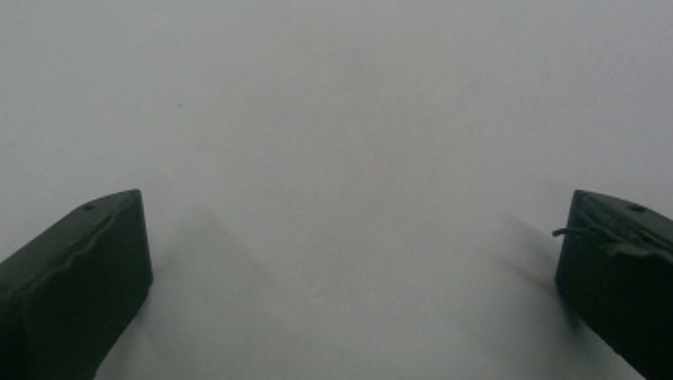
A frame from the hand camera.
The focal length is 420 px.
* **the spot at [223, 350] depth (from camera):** 9 cm
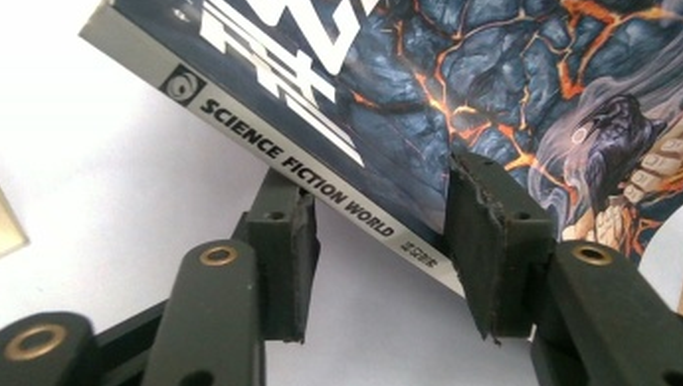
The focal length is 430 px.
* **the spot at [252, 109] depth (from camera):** 8 cm
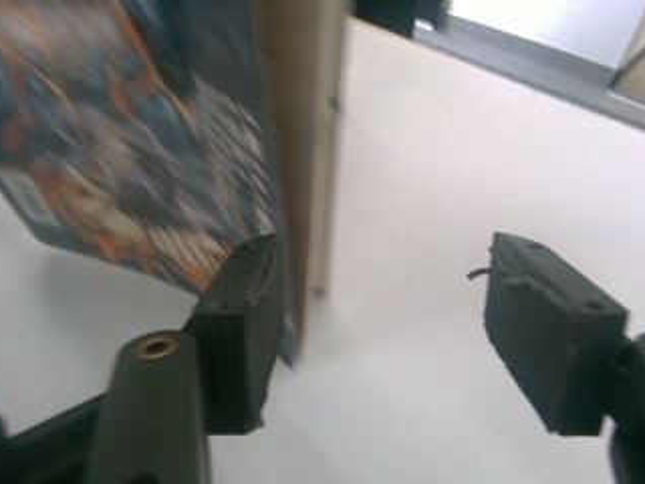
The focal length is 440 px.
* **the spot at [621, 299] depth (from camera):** 24 cm
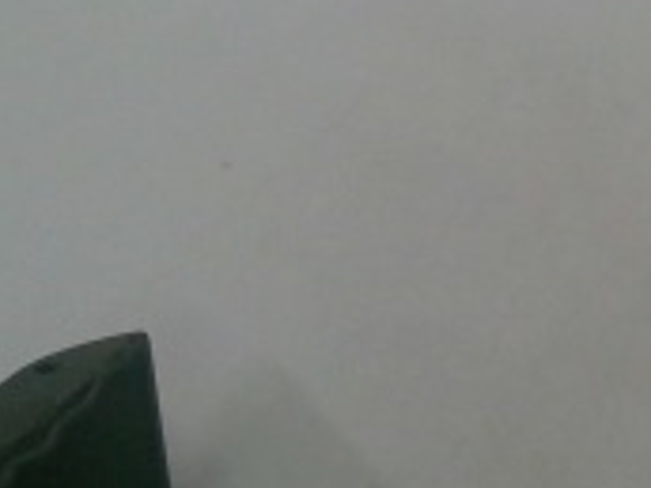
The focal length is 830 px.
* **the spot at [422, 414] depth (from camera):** 10 cm
